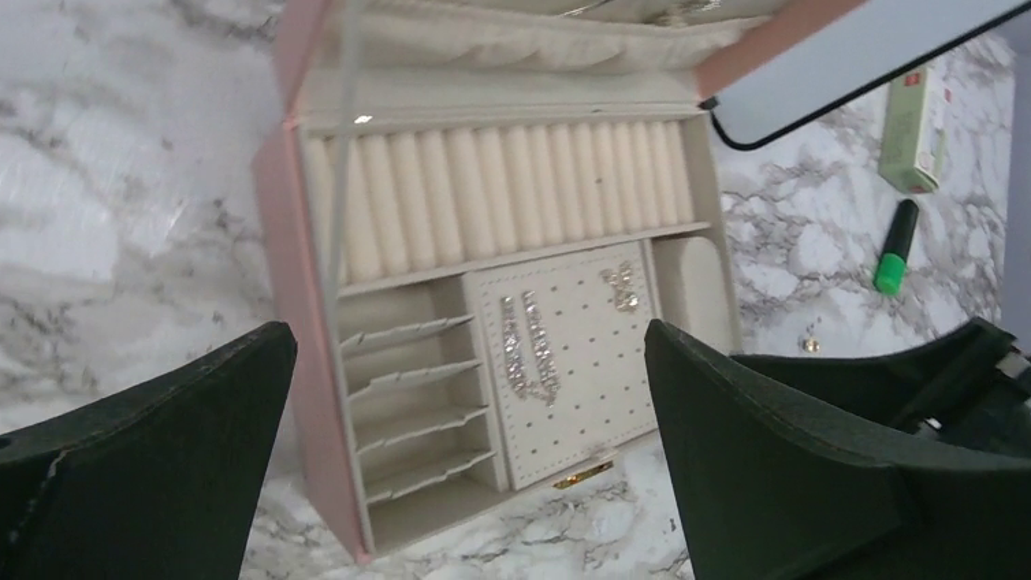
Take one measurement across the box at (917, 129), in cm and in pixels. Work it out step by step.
Actual size: about 5.8 cm
Edges: (885, 125), (946, 133)
Apparent size = sqrt((946 - 885)^2 + (133 - 125)^2) = 62 px
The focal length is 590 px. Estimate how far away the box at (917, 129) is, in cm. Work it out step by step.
Depth = focal length * actual size / apparent size = 590 * 5.8 / 62 = 55.2 cm
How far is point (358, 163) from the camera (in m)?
0.24
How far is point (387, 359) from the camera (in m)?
0.24
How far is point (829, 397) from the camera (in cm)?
29.1
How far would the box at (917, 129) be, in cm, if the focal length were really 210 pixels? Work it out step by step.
Depth = focal length * actual size / apparent size = 210 * 5.8 / 62 = 19.6 cm
